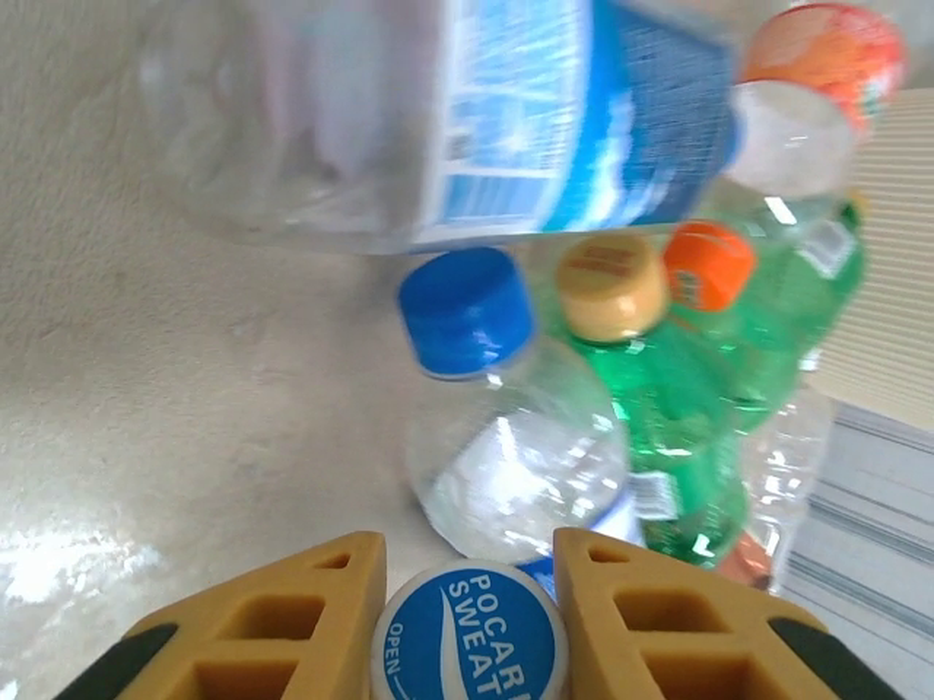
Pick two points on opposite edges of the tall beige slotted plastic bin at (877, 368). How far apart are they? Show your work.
True span ≈ 16.7 cm
Edges: (874, 134), (874, 410)
Apparent span = 410 − 134 = 276 px
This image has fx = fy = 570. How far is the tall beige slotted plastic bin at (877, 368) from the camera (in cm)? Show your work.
Distance = focal length × true span ÷ apparent span = 570 × 16.7 ÷ 276 = 34.5 cm
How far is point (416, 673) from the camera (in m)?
0.075
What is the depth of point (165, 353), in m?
0.115
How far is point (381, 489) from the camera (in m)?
0.168
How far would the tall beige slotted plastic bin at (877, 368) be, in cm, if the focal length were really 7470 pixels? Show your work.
Distance = focal length × true span ÷ apparent span = 7470 × 16.7 ÷ 276 = 452.0 cm
